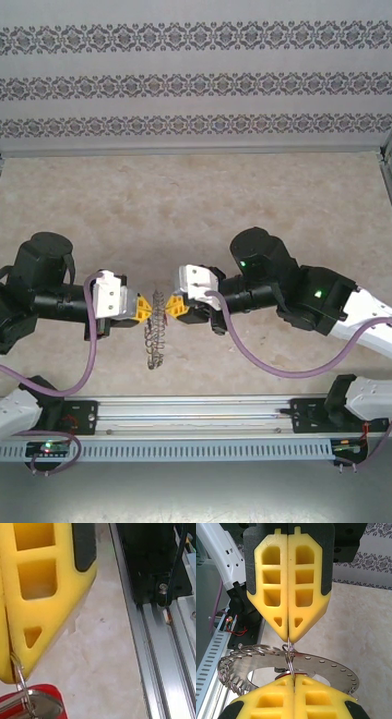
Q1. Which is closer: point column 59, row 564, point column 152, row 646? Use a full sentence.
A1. Comparing point column 59, row 564 and point column 152, row 646, the smaller distance from the camera belongs to point column 59, row 564.

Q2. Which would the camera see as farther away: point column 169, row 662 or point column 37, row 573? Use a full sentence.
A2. Between point column 169, row 662 and point column 37, row 573, the object deeper in the scene is point column 169, row 662.

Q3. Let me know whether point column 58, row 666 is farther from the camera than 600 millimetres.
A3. No.

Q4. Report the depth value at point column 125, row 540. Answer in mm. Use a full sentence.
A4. The camera is separated from point column 125, row 540 by 530 millimetres.

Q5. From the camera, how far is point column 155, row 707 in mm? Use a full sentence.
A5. The distance from the camera to point column 155, row 707 is 412 millimetres.

